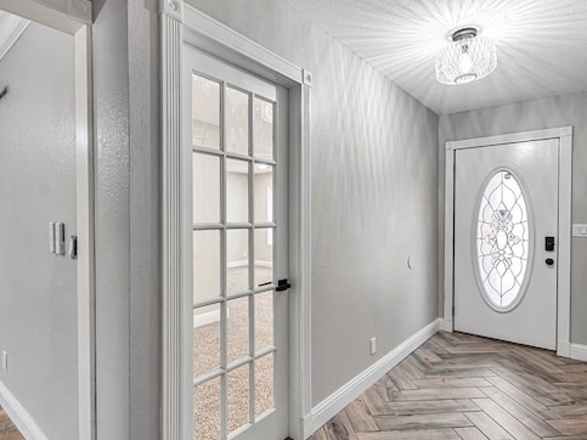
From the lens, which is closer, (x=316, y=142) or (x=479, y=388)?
(x=316, y=142)

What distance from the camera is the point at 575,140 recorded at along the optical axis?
3.39 metres

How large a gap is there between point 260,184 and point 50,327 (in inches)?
51.1

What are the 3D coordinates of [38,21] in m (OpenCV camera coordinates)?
(-0.97, -0.75, 1.42)

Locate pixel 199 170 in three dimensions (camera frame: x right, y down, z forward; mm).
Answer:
(-415, -219, 1666)

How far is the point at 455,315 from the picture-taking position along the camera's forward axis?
13.3 ft

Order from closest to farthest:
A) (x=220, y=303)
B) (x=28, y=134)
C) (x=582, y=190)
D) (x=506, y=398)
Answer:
(x=220, y=303)
(x=28, y=134)
(x=506, y=398)
(x=582, y=190)

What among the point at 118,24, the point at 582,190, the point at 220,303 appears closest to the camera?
the point at 118,24

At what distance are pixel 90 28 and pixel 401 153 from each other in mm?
2570

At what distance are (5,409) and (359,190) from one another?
283cm

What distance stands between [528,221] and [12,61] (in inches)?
169

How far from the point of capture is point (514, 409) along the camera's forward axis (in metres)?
2.50

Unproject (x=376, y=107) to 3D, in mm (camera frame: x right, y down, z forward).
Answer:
(645, -876, 2916)

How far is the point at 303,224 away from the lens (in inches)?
83.5

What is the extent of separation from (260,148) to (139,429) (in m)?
1.35

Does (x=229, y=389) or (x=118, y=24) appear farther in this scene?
(x=229, y=389)

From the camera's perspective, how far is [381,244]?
3.00m

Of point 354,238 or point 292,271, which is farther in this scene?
point 354,238

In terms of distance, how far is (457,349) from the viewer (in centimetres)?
356

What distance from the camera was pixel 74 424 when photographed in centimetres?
174

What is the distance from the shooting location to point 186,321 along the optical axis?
1536 mm

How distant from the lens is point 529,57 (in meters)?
2.66

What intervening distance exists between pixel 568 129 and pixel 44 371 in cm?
439
